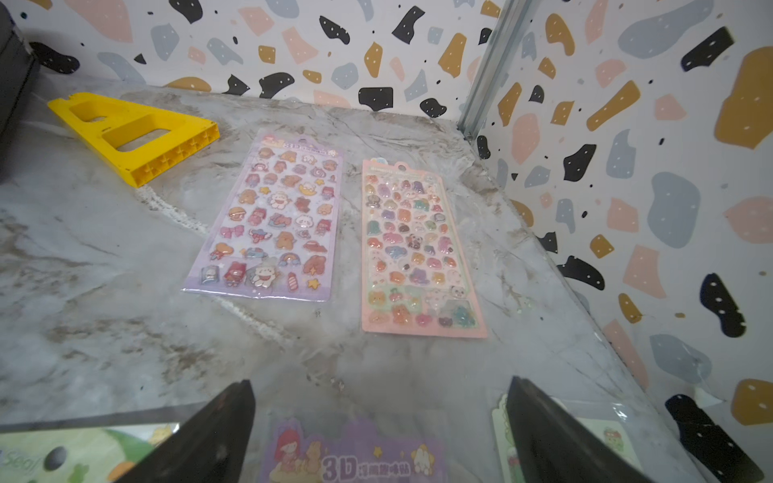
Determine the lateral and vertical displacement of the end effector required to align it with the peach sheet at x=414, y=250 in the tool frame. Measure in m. Right 0.027 meters; down 0.027 meters
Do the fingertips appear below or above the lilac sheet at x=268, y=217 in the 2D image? Below
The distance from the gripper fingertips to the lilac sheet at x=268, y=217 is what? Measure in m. 0.179 meters
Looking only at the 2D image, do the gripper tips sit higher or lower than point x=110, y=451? Higher
